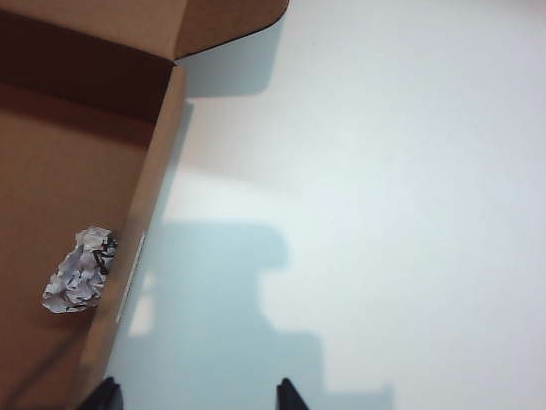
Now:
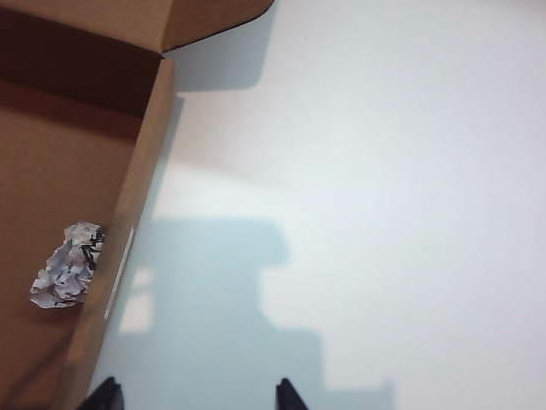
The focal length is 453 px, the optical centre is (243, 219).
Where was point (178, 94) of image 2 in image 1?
[188, 100]
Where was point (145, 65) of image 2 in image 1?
[157, 72]
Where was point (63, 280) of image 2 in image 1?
[75, 285]
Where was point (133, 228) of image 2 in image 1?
[144, 233]
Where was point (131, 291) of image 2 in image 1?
[140, 295]
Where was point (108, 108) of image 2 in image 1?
[118, 114]
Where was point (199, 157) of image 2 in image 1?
[208, 163]
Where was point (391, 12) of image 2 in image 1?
[399, 19]
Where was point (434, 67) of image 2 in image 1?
[442, 74]
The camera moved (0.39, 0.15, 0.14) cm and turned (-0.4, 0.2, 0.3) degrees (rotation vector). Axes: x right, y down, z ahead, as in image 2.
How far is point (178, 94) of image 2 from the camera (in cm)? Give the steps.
Same point in image 1: (188, 100)
Lens distortion: small
With the camera's turn undone = (188, 100) rotated by (0.4, -0.2, -0.3) degrees = (186, 97)
Disparity in x = 186 - 178 = 8 px, too small to triangulate
Estimated depth ≈ 27.4 cm
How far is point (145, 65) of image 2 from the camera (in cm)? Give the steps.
Same point in image 1: (157, 72)
Lens distortion: small
With the camera's turn undone = (157, 72) rotated by (0.4, -0.2, -0.3) degrees = (154, 69)
Disparity in x = 154 - 145 = 9 px, too small to triangulate
Estimated depth ≈ 22.1 cm
